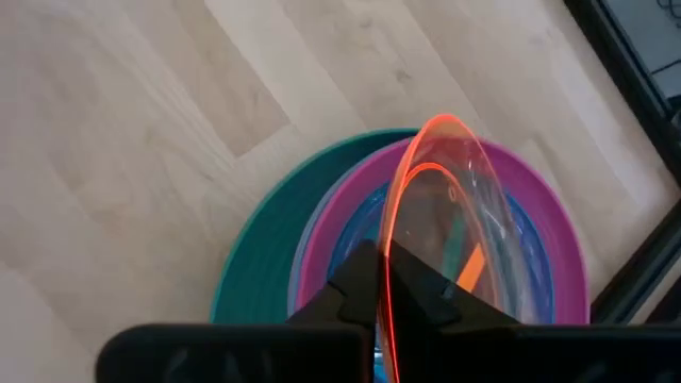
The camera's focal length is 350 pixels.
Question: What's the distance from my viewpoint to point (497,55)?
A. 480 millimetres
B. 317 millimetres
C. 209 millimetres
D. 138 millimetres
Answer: B

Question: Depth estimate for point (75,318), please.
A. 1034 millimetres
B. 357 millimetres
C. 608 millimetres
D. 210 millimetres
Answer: D

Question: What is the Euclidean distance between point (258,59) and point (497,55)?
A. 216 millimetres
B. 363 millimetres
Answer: A

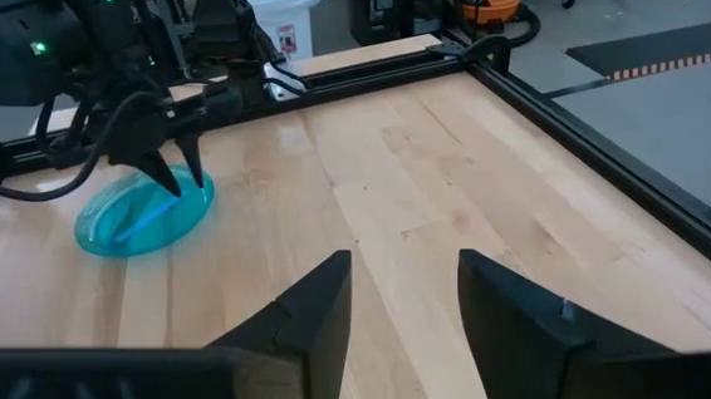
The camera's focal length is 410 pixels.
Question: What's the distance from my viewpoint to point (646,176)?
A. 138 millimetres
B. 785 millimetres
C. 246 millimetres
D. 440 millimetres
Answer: D

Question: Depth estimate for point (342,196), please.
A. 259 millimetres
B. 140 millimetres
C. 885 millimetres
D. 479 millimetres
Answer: D

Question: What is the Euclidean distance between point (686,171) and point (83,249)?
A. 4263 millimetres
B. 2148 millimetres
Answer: B

